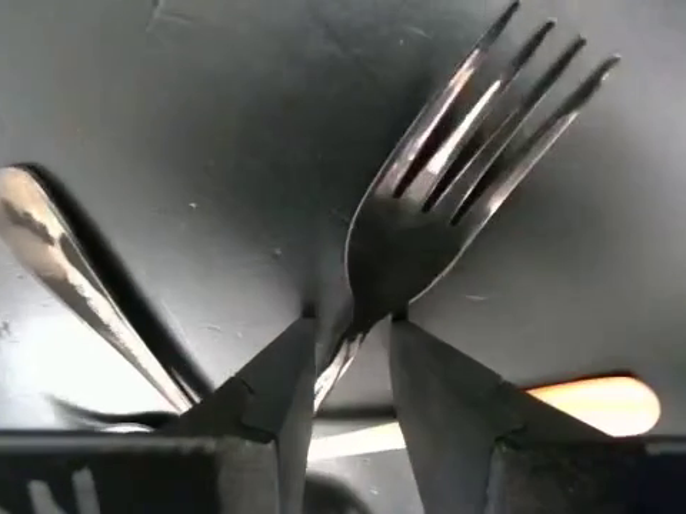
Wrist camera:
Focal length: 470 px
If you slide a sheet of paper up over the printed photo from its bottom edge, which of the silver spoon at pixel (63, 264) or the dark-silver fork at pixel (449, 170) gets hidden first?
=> The silver spoon.
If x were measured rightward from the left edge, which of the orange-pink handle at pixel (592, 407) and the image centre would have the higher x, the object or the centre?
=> The object.
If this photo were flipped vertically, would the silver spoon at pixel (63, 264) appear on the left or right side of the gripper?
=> Left.
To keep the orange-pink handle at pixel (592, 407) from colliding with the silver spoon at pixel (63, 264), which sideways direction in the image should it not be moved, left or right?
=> Left.
